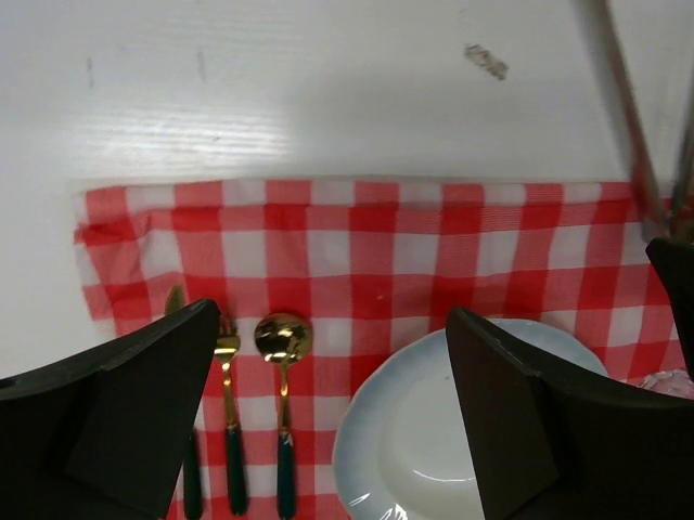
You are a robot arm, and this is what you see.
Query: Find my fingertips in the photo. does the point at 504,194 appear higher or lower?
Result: Higher.
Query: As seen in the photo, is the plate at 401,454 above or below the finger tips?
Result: Below.
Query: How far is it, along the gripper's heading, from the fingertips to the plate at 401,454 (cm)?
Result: 1.3 centimeters.
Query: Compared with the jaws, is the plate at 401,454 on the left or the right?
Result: Right.
